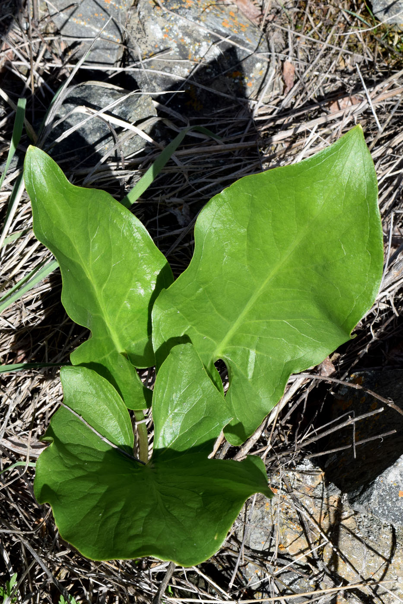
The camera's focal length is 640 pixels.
The depth at the rosette of leaves seen at <184, 325> is 349 millimetres.
The depth at the rock seen at <98, 126> is 452 millimetres.
The depth at the green grass blade seen at <161, 164> is 408 millimetres.
The depth at the surface at <261, 103> is 517 millimetres.
The depth at the surface at <26, 25> is 499 millimetres.
The depth at the surface at <142, 512> is 289 millimetres.
Relative to the camera, the surface at <118, 222> sits at a depth of 338 millimetres.
